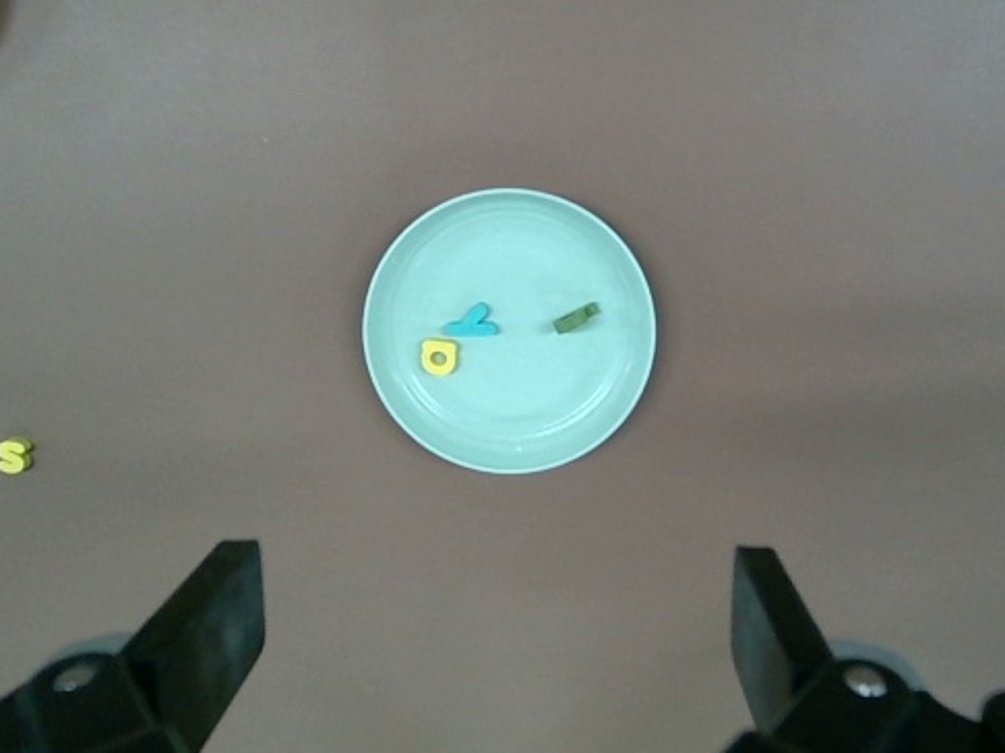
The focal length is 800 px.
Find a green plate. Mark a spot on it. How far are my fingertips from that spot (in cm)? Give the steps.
Where the fingertips would meet: at (504, 563), depth ≈ 16.4 cm
Green plate: at (509, 416), depth ≈ 57.4 cm
Ahead = object depth − fingertip depth = 57.4 − 16.4 = 41.0 cm
Right of the fingertips ≈ -2.3 cm
Down from the fingertips ≈ 4.4 cm
Total distance = √(ahead² + right² + down²) = √(41.0² + (-2.3)² + 4.4²) = 41.3 cm
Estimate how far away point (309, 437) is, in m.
0.581
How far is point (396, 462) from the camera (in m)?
0.584
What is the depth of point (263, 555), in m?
0.596
